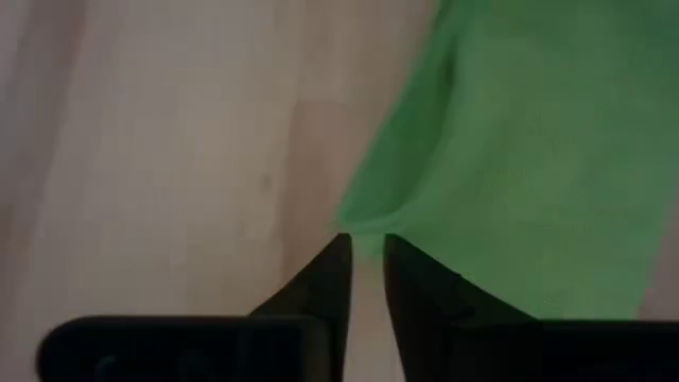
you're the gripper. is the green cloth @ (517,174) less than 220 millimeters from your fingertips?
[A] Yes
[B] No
[A] Yes
